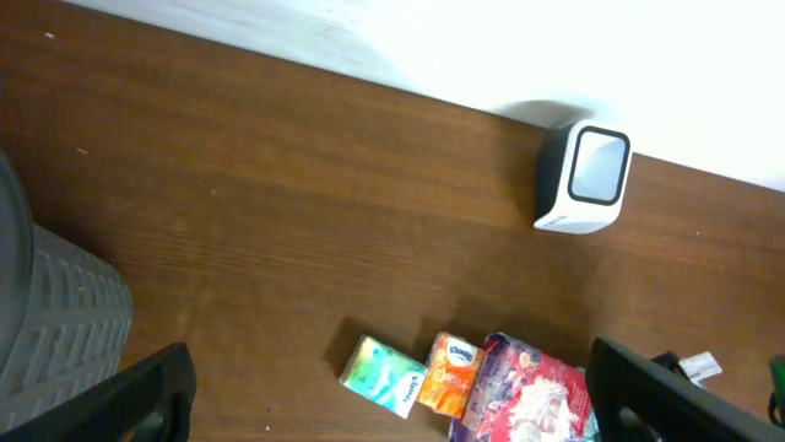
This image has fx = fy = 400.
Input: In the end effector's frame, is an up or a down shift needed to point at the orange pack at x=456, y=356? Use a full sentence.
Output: In the gripper frame, the vertical direction toward the orange pack at x=456, y=356 is down.
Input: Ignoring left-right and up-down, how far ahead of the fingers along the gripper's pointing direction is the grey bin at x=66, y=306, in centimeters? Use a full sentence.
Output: The approach depth from the fingertips to the grey bin at x=66, y=306 is about 10.2 cm.
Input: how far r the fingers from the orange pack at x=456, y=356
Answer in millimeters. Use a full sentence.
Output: Distance from the claw tips to the orange pack at x=456, y=356 is estimated at 352 mm.
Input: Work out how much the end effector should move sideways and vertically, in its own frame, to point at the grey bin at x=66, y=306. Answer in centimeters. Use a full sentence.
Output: The alignment correction needed for the grey bin at x=66, y=306 in the tool frame is 17.9 cm left and 6.4 cm down.
